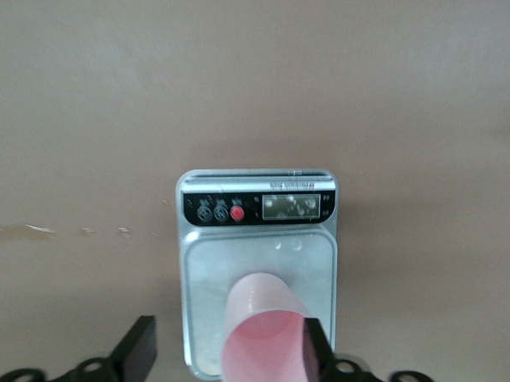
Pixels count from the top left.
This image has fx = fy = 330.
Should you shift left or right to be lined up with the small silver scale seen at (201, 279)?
Left!
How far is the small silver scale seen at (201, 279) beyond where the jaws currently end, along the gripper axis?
Approx. 13.4 centimeters.
